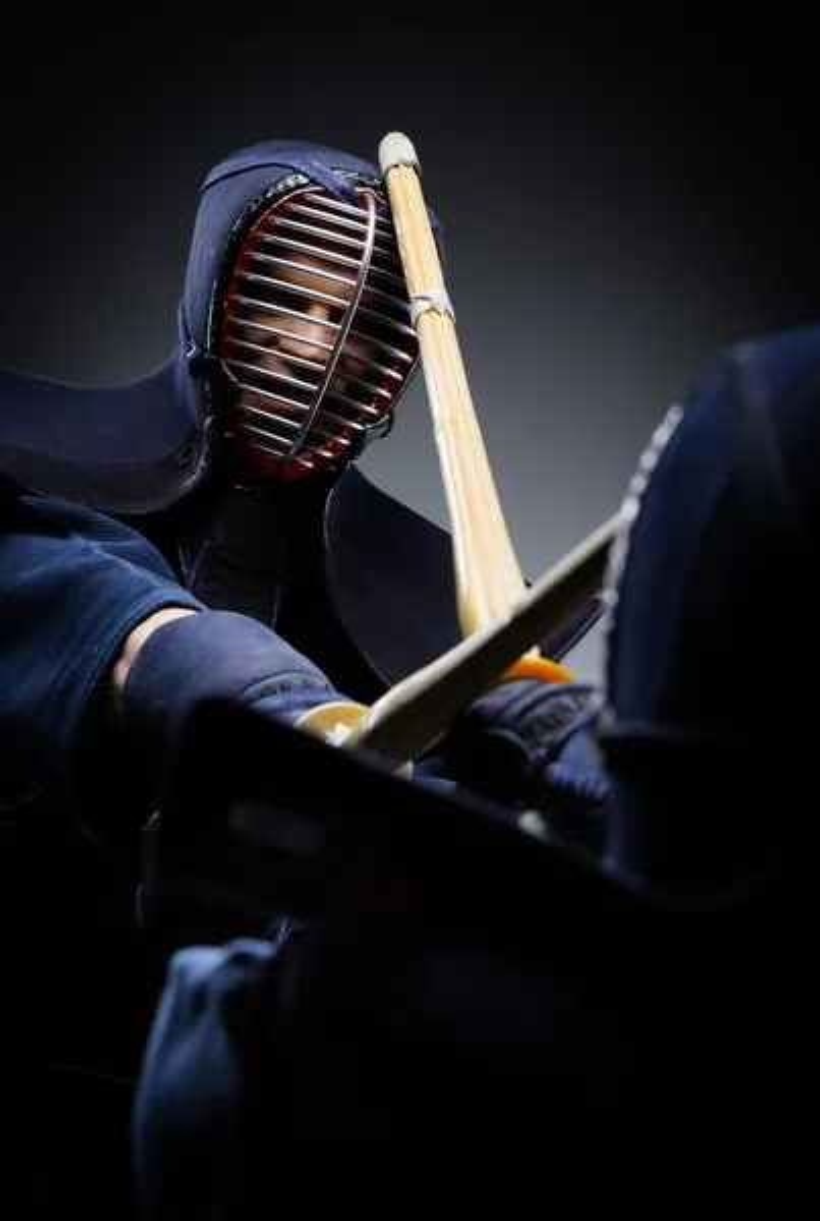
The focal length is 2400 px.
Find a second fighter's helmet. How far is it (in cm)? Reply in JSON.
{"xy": [300, 306], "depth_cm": 209.3}
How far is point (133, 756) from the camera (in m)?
1.834
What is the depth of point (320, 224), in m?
2.115
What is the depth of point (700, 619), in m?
1.276
